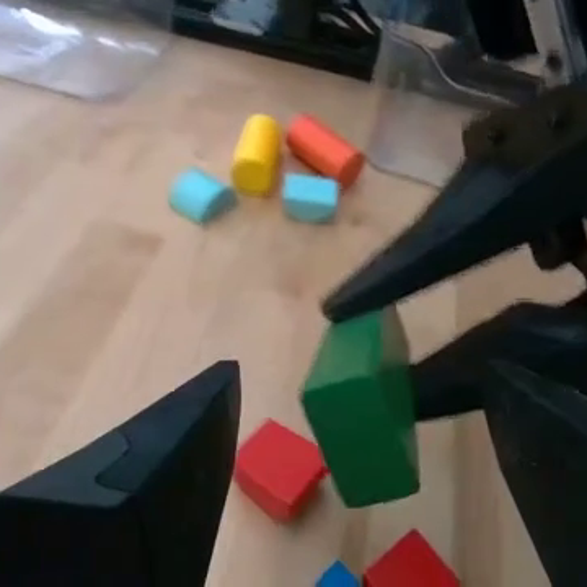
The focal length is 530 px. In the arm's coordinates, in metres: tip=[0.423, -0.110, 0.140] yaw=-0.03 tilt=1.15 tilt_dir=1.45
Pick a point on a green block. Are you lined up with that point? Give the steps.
Green block: pixel (362, 408)
Going straight down, the gripper lands at: (358, 390)
Gap right in the image ≈ -0.004 m
Gap up in the image ≈ -0.012 m
Image right, in the arm's axes = (cos(yaw), sin(yaw)) = (cos(-0.03), sin(-0.03)) = (1.000, -0.030)
Image up, in the arm's axes = (-sin(yaw), cos(yaw)) = (0.030, 1.000)
Move = gap right * image right + gap up * image up = -0.004 * (1.000, -0.030) + (-0.012) * (0.030, 1.000) = (-0.004, -0.012) m
Target = tip + move = (0.423, -0.110) + (-0.004, -0.012) = (0.419, -0.122) m
Length of the move = sqrt((-0.004)^2 + (-0.012)^2) = 0.013 m
Lined up (within 0.02 m)? 0.013 < 0.02, so yes
